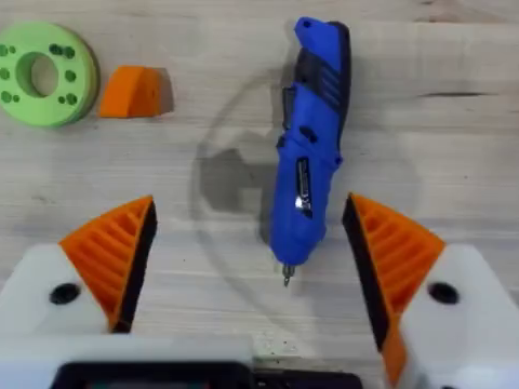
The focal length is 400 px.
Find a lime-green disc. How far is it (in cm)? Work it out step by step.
Pixel: (30, 39)
Opposite edges: (43, 23), (43, 125)
Size in pixels = 125 - 23 = 102 px
Real size ≈ 8.5 cm
Distance from the camera = focal length * real size / size in pixels = 400 * 8.5 / 102 = 33.3 cm
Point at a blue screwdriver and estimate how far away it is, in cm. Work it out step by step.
Pixel: (317, 93)
Opposite edges: (298, 265), (323, 23)
Size in pixels = sqrt((323 - 298)^2 + (265 - 23)^2) = 243 px
Real size ≈ 19.7 cm
Distance from the camera = focal length * real size / size in pixels = 400 * 19.7 / 243 = 32.4 cm
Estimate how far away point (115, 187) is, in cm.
37.2
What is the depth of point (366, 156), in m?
0.356
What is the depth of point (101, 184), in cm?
37.2
